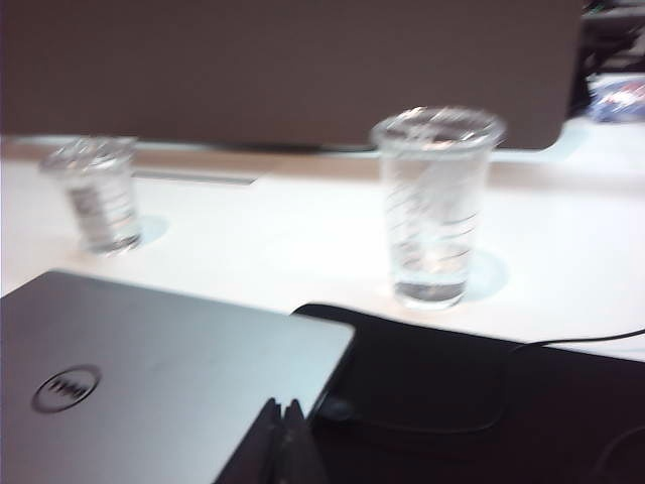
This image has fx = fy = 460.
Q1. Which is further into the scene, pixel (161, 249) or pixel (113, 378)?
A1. In this photo, of pixel (161, 249) and pixel (113, 378), the more distant one is pixel (161, 249).

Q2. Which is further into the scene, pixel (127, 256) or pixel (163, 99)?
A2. In this photo, of pixel (127, 256) and pixel (163, 99), the more distant one is pixel (163, 99).

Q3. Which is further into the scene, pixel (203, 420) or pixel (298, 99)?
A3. In this photo, of pixel (203, 420) and pixel (298, 99), the more distant one is pixel (298, 99).

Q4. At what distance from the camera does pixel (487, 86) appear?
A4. From the viewpoint of this photo, pixel (487, 86) is 0.647 meters away.

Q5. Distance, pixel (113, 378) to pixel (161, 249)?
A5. Measured point to point, pixel (113, 378) and pixel (161, 249) are 0.237 meters apart.

